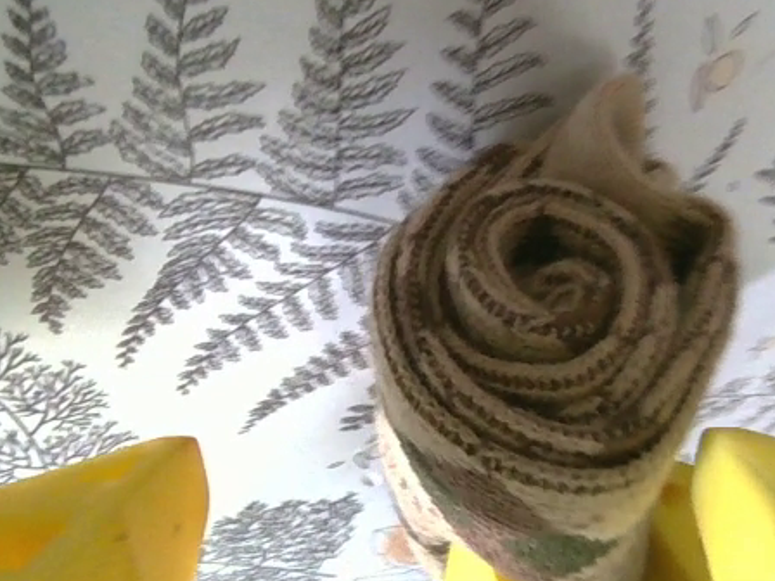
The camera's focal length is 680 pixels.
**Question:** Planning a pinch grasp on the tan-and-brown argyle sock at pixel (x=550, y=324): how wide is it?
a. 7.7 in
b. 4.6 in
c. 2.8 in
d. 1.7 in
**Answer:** d.

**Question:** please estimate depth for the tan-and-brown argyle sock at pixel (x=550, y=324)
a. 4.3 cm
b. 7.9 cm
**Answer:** b.

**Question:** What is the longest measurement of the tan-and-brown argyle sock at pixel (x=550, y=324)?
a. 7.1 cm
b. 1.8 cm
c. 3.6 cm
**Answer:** a.

